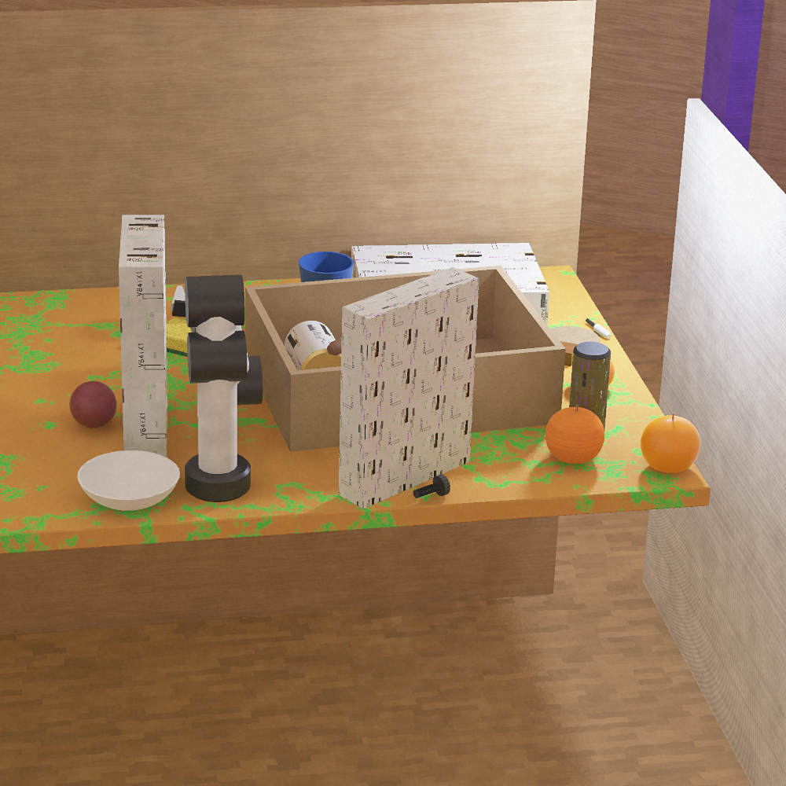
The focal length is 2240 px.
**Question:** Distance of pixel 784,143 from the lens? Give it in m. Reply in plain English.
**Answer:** It's 5.35 metres away.

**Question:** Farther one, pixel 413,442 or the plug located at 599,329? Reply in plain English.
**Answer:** Farther: the plug located at 599,329

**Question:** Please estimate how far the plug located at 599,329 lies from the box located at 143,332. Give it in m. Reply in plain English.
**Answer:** Around 0.82 metres, point to point.

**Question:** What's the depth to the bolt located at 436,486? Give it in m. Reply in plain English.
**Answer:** 3.02 metres, roughly.

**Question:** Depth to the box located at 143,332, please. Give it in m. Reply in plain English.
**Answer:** Close to 3.00 metres.

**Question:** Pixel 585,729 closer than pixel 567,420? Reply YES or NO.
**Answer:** NO

